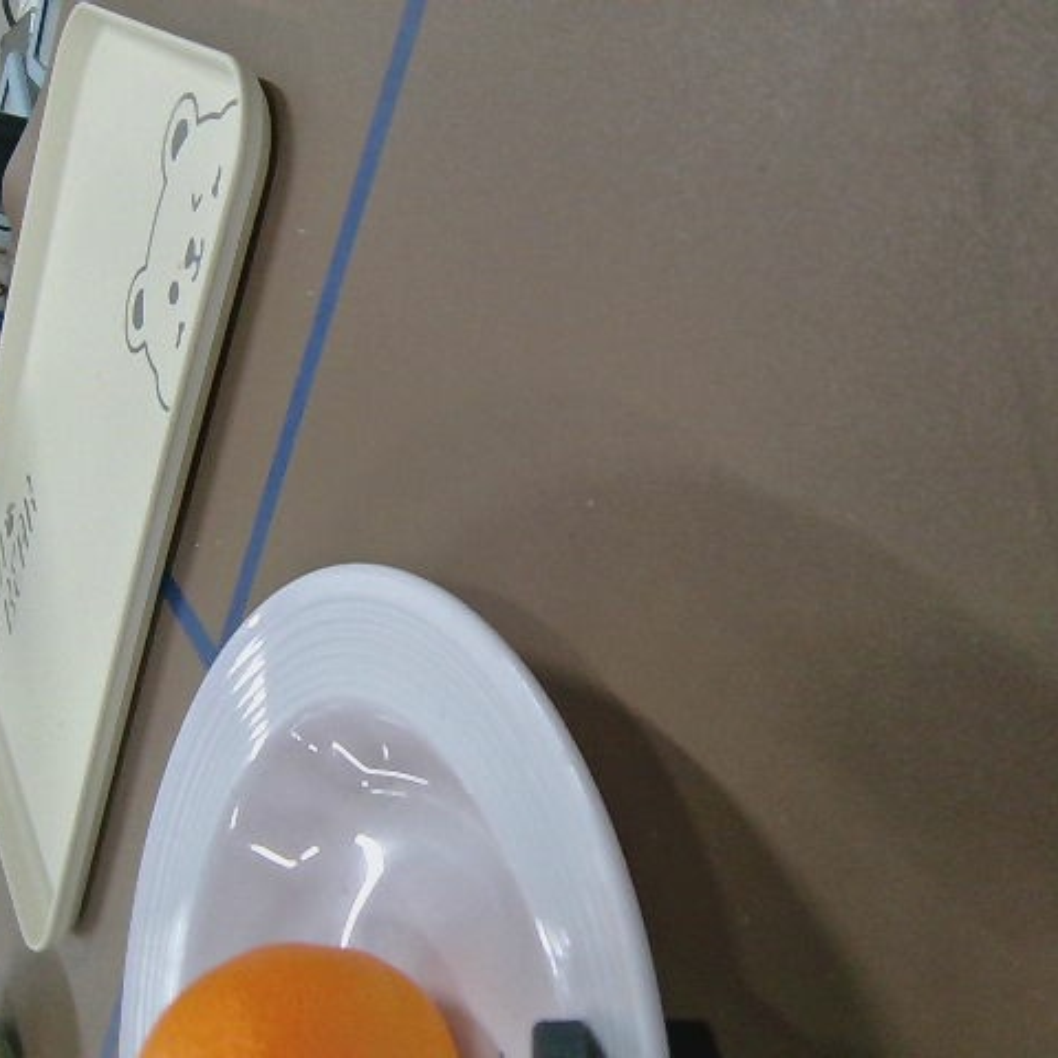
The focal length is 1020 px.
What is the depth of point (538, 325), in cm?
22.2
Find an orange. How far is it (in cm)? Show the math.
Location: (285, 1001)
Edges: (175, 1000), (430, 1000)
Span in the image = 430 - 175 = 255 px
Real span ≈ 4.7 cm
Distance from the camera = focal length × real span / span in the image = 1020 × 4.7 / 255 = 18.8 cm
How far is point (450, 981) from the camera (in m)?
0.199
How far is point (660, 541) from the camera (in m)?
0.190
